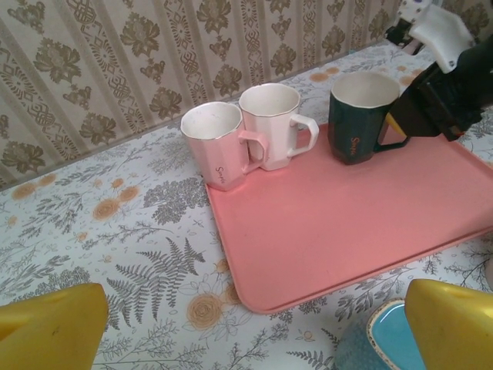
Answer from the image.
> If the gripper is at the image centre, which way, left or right, must it move in the image to reach the green mug?
Right
> Would shifting the gripper slightly rightward, as seen by the camera, bring it nearer to the green mug?
Yes
